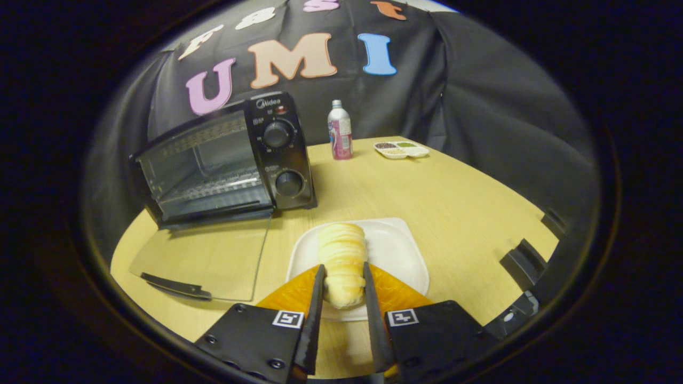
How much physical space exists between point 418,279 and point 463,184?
0.292 m

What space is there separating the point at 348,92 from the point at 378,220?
65.8cm

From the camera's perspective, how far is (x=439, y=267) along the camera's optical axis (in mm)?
164

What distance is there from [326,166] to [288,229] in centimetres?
27.9

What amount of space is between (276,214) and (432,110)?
0.904 metres

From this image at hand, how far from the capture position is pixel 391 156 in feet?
1.553

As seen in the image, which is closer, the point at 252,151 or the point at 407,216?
the point at 252,151

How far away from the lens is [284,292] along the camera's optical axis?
0.095 metres

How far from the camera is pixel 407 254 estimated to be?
0.183 metres

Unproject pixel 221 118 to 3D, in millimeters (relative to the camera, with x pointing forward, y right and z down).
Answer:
(166, -168, -124)

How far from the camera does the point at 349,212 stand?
0.281 meters

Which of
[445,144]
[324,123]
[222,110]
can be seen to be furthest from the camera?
[445,144]

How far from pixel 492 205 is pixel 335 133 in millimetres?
439

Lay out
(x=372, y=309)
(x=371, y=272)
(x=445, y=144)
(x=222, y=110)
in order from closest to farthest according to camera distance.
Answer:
(x=372, y=309) → (x=371, y=272) → (x=222, y=110) → (x=445, y=144)

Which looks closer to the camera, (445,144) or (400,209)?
(400,209)

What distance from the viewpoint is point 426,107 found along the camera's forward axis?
2.287 feet

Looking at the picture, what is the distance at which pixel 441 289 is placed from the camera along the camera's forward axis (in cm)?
13.8

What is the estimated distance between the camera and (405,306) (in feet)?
0.252

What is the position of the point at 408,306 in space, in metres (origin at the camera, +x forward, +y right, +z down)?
(0.077, 0.036, 0.070)

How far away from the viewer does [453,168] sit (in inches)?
15.86

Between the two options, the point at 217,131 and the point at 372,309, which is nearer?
the point at 372,309

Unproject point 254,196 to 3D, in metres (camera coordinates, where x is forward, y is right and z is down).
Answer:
(0.266, -0.153, -0.006)

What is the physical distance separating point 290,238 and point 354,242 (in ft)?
0.374
